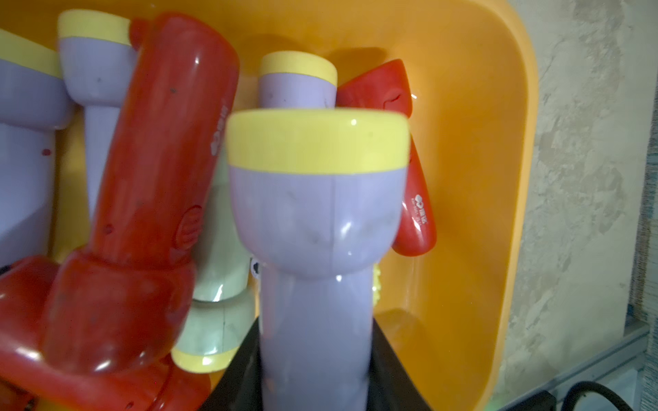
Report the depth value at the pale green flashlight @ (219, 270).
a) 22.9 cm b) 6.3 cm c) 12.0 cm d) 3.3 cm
c)
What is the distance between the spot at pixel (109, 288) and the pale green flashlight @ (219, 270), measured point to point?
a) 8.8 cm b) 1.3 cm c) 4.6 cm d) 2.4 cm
c)
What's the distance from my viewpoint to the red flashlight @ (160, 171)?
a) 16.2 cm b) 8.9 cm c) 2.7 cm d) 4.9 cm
b)
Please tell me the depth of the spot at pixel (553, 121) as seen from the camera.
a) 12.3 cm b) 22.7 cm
b)
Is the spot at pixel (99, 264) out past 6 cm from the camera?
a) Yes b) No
a)
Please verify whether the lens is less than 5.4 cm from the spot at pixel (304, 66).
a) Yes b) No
b)
